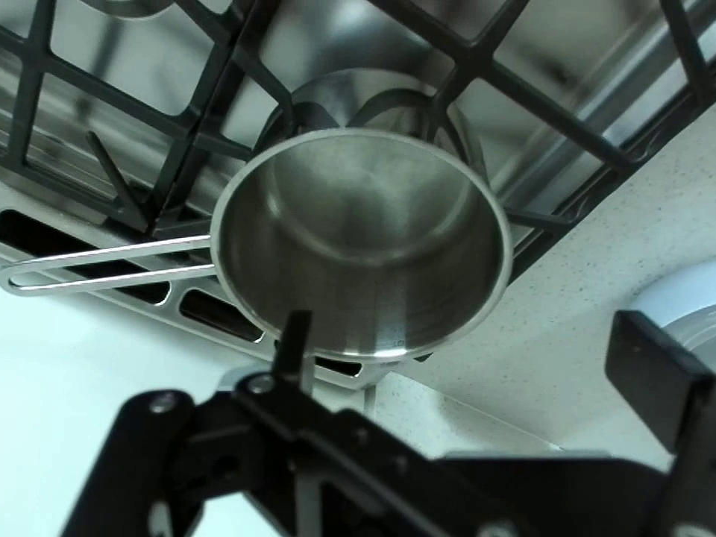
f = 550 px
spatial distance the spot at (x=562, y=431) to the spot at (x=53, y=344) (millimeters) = 536
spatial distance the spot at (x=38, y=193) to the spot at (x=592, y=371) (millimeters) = 536
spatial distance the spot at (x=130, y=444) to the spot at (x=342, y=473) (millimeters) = 39
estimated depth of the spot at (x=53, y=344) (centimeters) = 44.3
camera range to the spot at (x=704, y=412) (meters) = 0.098
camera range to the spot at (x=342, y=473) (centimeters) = 8.4
